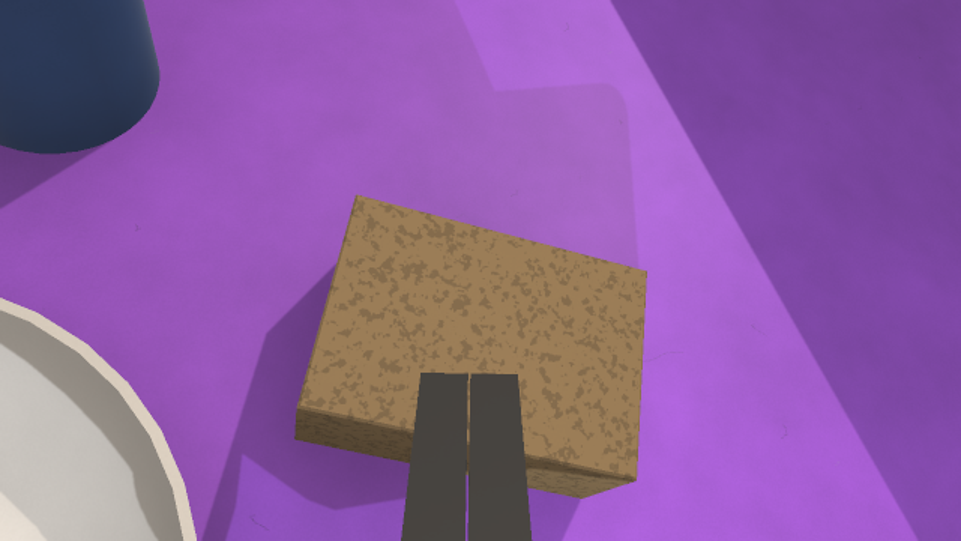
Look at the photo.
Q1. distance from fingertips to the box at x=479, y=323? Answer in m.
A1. around 0.049 metres

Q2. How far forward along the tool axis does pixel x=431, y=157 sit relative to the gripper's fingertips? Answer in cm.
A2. around 14.6 centimetres

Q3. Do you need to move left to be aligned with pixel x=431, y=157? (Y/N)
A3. Y

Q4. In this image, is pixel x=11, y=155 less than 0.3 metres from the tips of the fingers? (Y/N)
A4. Y

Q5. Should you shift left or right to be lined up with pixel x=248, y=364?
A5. left

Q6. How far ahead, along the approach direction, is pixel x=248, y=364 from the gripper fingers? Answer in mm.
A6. around 61 millimetres

